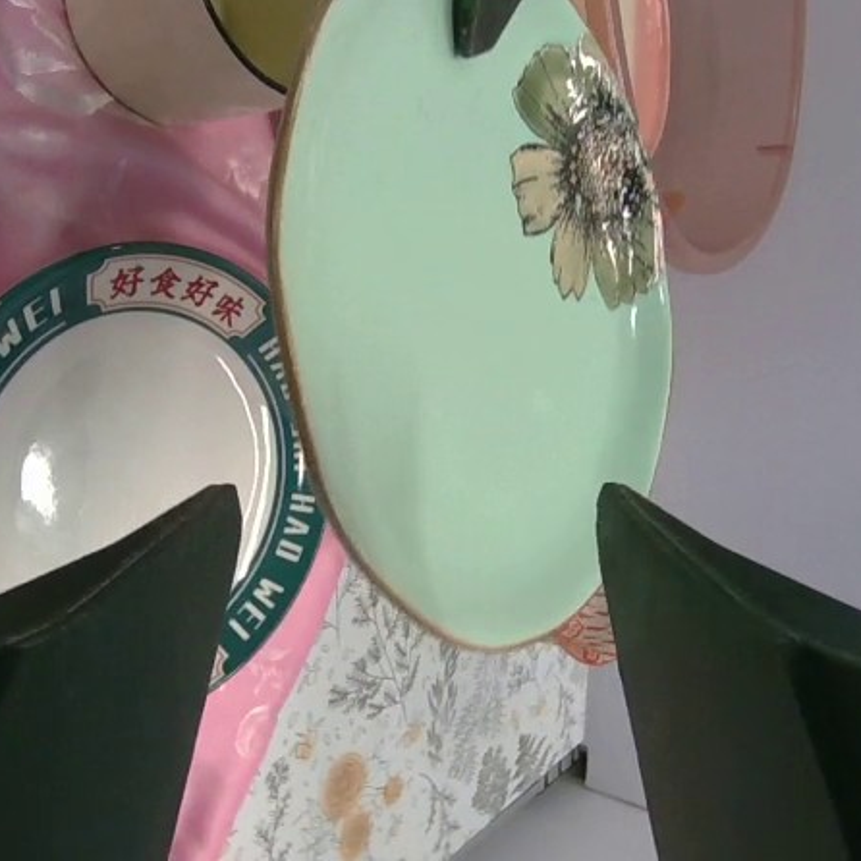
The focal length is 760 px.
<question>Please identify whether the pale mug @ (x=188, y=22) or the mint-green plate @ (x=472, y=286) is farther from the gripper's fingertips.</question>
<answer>the pale mug</answer>
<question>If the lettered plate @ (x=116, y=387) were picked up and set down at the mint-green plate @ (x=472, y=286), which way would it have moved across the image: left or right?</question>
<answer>right</answer>
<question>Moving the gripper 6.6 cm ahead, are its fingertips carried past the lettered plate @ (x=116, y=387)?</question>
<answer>nope</answer>
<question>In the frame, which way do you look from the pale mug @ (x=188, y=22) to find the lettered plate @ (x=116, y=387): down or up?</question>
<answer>down</answer>
